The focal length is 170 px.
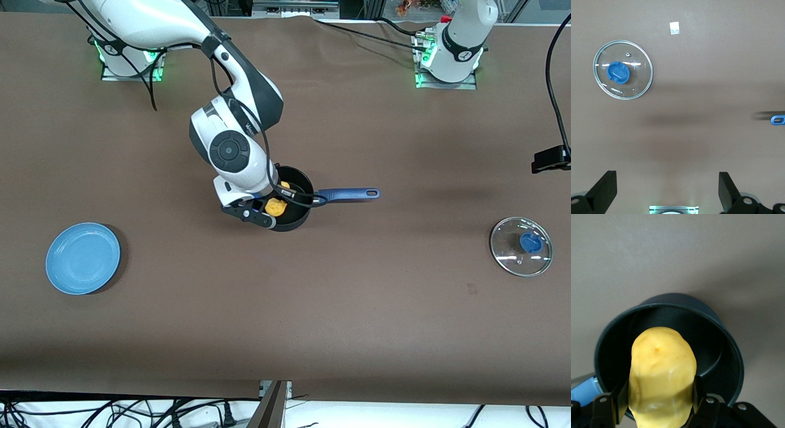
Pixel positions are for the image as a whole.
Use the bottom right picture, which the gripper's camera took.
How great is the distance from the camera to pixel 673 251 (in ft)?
0.767

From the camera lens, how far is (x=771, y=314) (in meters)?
0.248

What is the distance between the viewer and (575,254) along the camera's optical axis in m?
0.247

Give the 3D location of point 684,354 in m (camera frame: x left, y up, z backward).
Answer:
(-0.005, -0.028, -0.146)

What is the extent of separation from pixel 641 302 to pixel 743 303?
148mm

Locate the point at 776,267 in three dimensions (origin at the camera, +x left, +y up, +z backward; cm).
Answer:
(-12.9, 7.0, -22.8)

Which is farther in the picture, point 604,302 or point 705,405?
point 604,302

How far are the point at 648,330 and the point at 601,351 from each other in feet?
0.284

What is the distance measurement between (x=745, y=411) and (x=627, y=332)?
0.677 feet

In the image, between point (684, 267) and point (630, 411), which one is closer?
point (630, 411)

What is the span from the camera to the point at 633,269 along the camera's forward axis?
0.246 metres

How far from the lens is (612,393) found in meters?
0.123

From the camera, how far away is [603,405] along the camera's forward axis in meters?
0.107

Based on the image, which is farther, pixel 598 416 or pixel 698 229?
pixel 698 229

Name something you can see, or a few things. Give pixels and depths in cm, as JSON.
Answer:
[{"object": "potato", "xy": [659, 378], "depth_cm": 13.2}, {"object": "pot", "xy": [717, 343], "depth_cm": 26.7}]

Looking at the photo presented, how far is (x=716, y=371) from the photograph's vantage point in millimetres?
263

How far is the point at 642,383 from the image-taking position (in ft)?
0.431

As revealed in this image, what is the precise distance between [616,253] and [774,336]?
25.9 cm
